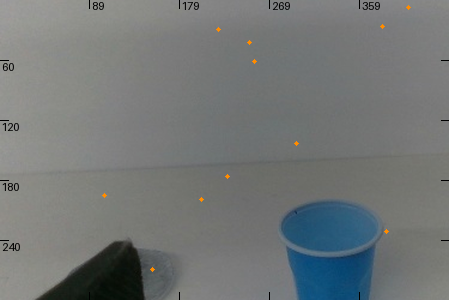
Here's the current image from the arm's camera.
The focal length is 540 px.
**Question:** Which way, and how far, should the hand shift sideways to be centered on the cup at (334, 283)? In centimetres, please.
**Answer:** About 3.0 cm right, I think.

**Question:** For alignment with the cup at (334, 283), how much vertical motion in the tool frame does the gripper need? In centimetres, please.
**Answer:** The cup at (334, 283) is 14.4 cm down.

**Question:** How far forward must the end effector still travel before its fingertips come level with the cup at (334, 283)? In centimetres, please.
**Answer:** Approximately 20.3 cm.

